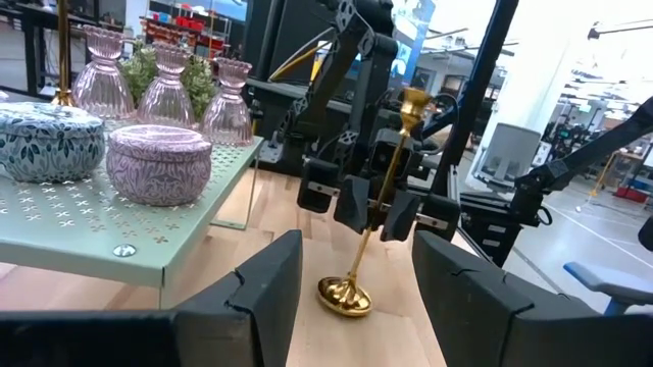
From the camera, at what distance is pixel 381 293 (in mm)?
421

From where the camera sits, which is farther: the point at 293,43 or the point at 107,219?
the point at 293,43

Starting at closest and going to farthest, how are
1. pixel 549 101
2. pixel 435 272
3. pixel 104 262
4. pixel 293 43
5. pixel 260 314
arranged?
pixel 260 314 < pixel 435 272 < pixel 104 262 < pixel 293 43 < pixel 549 101

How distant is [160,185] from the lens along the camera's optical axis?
0.620 ft

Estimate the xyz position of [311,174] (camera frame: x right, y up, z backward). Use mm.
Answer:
(-22, 15, -412)

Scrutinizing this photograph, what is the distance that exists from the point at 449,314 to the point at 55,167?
8.70 inches

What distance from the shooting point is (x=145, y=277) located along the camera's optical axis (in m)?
0.146

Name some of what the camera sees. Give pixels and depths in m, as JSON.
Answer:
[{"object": "gold candle stick holder", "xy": [348, 297], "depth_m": 0.393}]

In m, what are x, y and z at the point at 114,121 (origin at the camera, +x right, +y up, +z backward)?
(-0.231, 0.070, -0.354)

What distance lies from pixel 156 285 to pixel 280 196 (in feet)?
1.548

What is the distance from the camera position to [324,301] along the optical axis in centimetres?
37.8

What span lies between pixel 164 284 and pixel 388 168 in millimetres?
287

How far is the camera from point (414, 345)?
1.160ft

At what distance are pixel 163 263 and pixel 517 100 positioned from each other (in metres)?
3.861

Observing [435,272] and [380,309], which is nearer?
[435,272]

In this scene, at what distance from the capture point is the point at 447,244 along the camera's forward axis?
3.70 inches

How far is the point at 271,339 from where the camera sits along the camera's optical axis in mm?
71

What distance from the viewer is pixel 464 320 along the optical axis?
0.075 m
